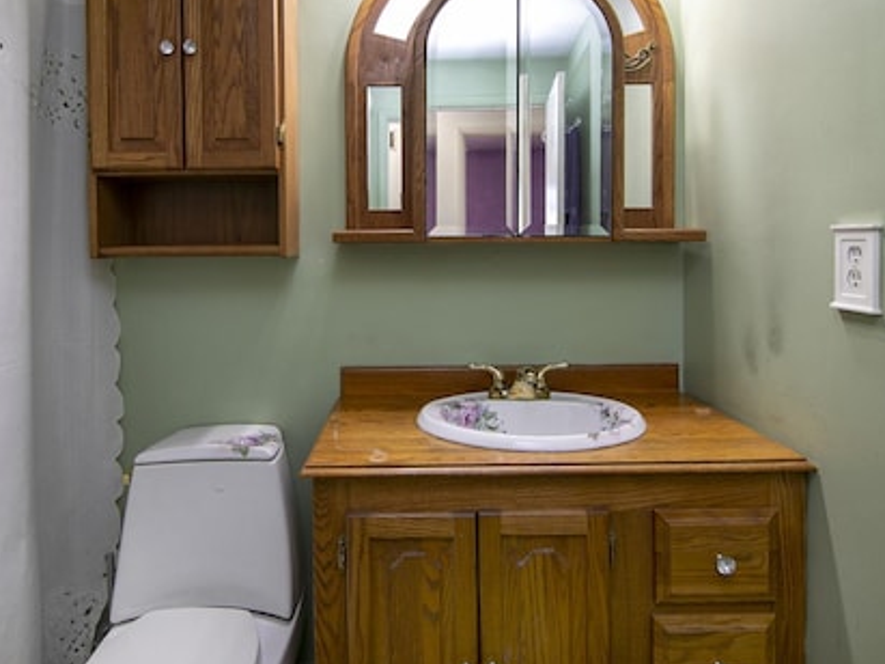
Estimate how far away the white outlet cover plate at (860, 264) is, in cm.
94.1
